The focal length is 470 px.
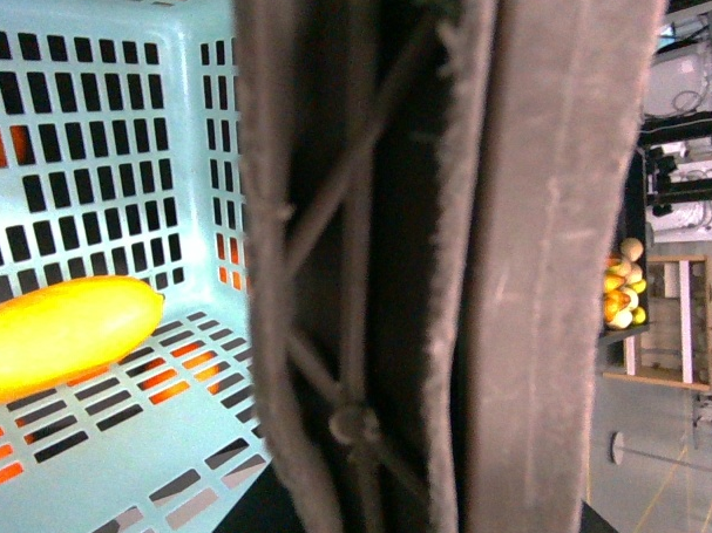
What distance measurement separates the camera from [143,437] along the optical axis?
0.823 ft

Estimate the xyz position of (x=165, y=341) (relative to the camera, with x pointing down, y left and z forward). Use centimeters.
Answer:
(5.2, 13.2, 32.1)

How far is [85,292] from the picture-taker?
0.820 feet

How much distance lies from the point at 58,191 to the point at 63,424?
0.440 ft

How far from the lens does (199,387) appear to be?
28.7 centimetres

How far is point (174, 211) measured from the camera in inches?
12.90

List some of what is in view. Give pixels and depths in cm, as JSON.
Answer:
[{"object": "mango", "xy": [56, 333], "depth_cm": 23.5}]

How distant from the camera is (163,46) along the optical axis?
0.954 feet

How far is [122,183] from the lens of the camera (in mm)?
299

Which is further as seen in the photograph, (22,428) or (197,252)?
(197,252)

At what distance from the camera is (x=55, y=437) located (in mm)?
245

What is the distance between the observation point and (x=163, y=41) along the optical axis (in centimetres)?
29.0

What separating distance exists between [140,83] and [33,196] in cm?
9.3

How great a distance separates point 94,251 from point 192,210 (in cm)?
7.1

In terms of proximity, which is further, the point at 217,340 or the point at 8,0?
the point at 217,340

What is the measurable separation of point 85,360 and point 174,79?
0.599 ft

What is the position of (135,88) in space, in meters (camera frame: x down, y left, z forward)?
(-0.111, 0.137, 0.288)

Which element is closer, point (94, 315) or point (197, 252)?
point (94, 315)
